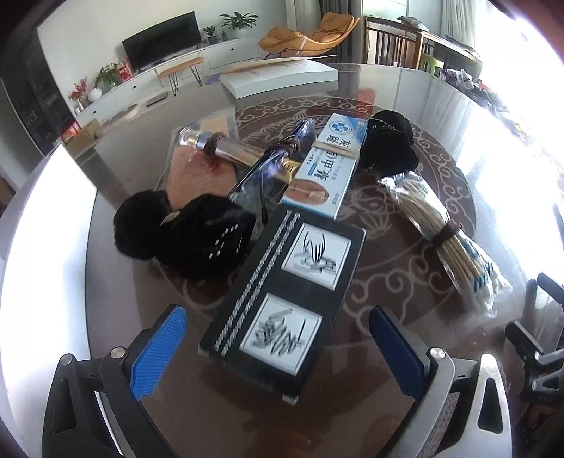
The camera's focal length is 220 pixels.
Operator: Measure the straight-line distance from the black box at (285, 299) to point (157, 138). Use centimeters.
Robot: 31.7 centimeters
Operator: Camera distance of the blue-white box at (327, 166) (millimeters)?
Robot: 165 millimeters
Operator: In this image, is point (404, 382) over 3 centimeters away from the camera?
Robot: Yes
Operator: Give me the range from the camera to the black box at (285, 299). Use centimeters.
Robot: 10.7 centimeters
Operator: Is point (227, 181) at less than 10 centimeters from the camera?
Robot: No
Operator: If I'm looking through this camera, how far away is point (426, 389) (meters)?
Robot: 0.047 meters
